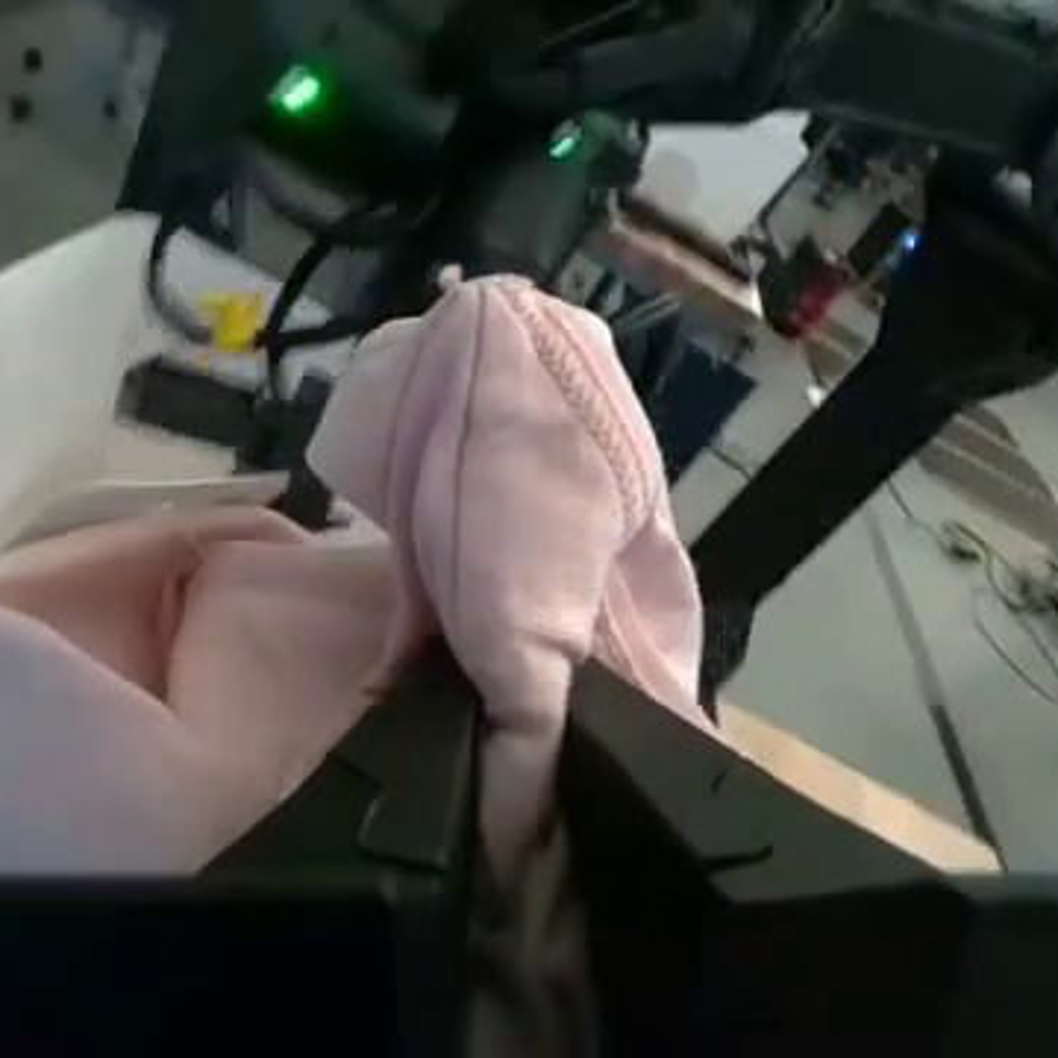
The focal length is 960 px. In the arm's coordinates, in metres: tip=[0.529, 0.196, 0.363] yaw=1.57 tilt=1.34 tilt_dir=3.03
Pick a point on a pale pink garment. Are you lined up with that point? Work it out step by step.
Pale pink garment: pixel (492, 656)
Going straight down, the gripper lands at: (486, 686)
Offset right in the image ≈ -0.007 m
Offset up in the image ≈ -0.013 m (measured parallel to the ground, though from here the point appears above the landing spot)
Image right, in the arm's axes = (cos(yaw), sin(yaw)) = (cos(1.57), sin(1.57)) = (0.001, 1.000)
Image up, in the arm's axes = (-sin(yaw), cos(yaw)) = (-1.000, 0.001)
Move = offset right × image right + offset up × image up = -0.007 × (0.001, 1.000) + (-0.013) × (-1.000, 0.001) = (0.013, -0.007) m
Goal = tip + move = (0.529, 0.196) + (0.013, -0.007) = (0.542, 0.189) m
Distance to move = √(0.013² + (-0.007)²) = 0.015 m
Lined up (within 0.02 m)? 0.015 < 0.02, so yes
